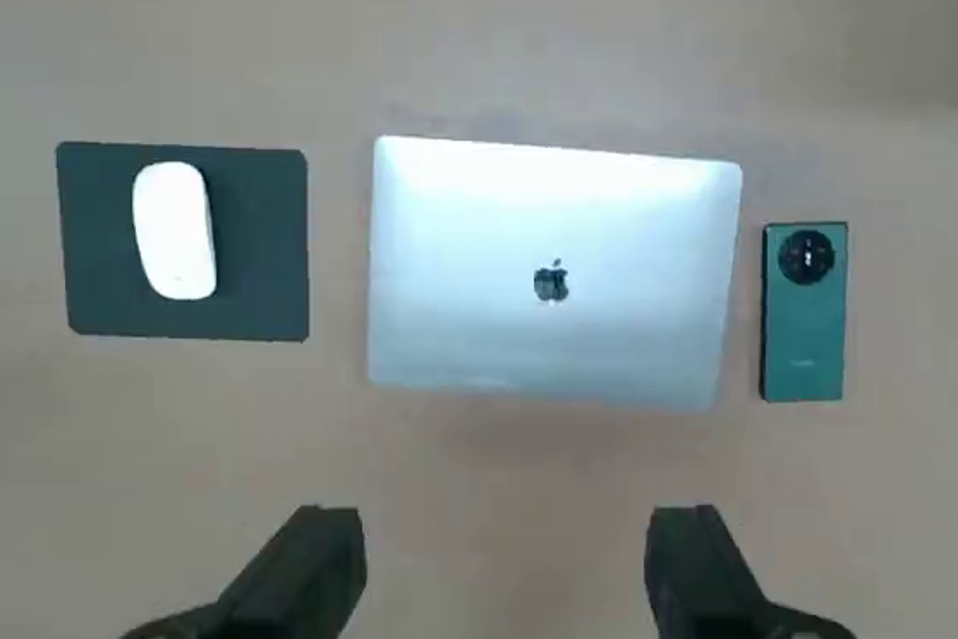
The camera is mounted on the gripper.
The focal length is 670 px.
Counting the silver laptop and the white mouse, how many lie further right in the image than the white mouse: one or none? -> one
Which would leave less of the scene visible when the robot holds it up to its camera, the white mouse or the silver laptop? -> the silver laptop
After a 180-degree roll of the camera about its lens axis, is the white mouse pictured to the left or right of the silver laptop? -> right
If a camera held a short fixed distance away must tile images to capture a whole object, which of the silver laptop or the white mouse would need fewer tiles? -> the white mouse
